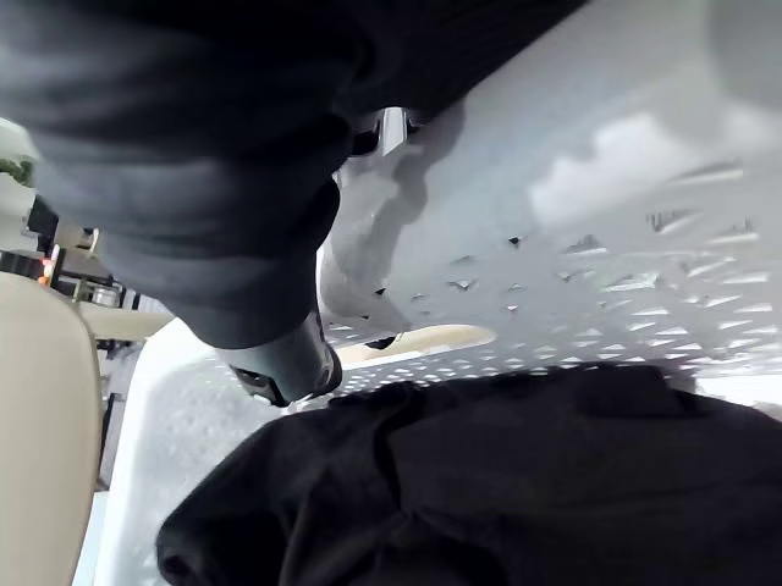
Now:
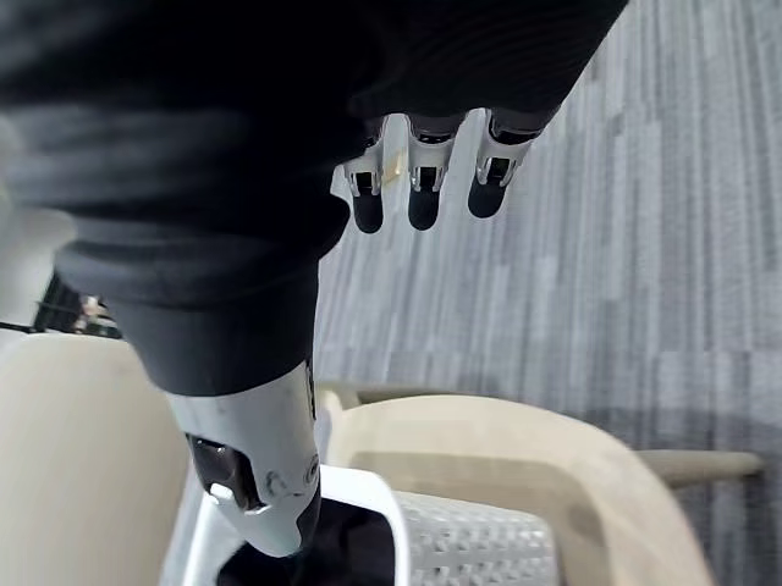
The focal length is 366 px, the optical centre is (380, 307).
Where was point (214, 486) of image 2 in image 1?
on the gripper
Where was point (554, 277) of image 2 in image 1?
hidden
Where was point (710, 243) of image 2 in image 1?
hidden
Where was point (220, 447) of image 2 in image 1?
on the gripper
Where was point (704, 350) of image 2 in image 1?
hidden
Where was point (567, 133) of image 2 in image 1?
hidden
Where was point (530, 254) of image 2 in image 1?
hidden
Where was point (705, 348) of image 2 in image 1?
hidden
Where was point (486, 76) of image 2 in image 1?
on the gripper
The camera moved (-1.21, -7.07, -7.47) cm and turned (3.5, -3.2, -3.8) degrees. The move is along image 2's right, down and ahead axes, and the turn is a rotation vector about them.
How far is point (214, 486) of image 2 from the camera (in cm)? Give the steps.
Same point in image 1: it moves with the camera, so can't triangulate
Depth by eye ≈ 6.7 cm
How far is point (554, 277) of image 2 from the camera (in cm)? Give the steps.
Same point in image 1: hidden, so can't triangulate
Depth by eye ≈ 75.6 cm
